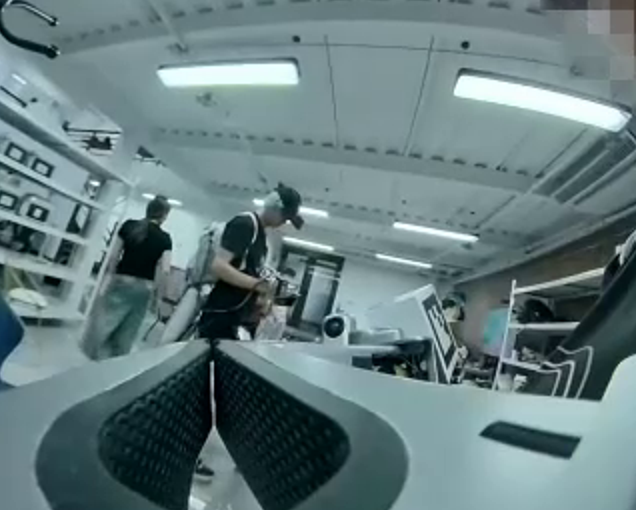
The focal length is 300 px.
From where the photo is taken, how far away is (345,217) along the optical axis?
176.18 inches

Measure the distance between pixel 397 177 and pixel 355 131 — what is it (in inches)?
35.16

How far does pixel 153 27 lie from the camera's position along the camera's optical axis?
1.63 metres

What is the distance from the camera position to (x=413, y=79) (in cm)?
205.9

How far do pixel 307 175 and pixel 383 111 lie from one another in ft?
5.13

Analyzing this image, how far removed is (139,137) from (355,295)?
12.760 ft

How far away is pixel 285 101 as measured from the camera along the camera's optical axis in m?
2.54

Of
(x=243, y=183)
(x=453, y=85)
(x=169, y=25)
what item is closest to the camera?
(x=169, y=25)

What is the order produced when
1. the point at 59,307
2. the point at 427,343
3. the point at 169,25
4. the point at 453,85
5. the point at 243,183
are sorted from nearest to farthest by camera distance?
the point at 427,343 < the point at 169,25 < the point at 453,85 < the point at 59,307 < the point at 243,183

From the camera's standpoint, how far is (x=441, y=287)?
5412 millimetres

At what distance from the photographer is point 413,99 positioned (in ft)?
7.48

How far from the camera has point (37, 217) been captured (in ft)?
6.13

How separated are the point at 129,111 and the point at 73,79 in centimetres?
83.1

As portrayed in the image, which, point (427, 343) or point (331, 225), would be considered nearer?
point (427, 343)

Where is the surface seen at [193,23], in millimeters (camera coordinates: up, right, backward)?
(1631, -778, -1594)

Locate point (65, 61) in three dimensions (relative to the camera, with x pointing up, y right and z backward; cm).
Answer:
(193.7, -245.4, -189.4)

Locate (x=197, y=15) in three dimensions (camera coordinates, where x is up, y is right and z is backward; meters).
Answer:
(1.695, -0.747, -1.586)

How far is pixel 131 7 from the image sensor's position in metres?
1.47

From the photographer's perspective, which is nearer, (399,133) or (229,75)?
(229,75)

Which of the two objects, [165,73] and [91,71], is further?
[91,71]

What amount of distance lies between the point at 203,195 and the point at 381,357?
431.3 centimetres

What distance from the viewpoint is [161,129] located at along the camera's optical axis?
3.38 meters

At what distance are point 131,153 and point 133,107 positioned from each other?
0.60 metres
